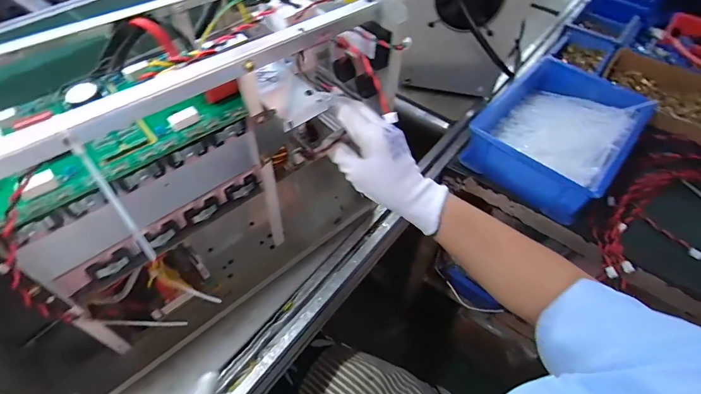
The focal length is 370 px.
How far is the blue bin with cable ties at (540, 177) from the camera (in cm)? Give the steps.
Edges: (605, 79), (529, 205)
True size ≈ 25.1 cm
Size in the image = sqrt((605 - 529)^2 + (205 - 79)^2) = 147 px
Distance from the camera = focal length * true size / size in the image = 370 * 25.1 / 147 = 63.2 cm
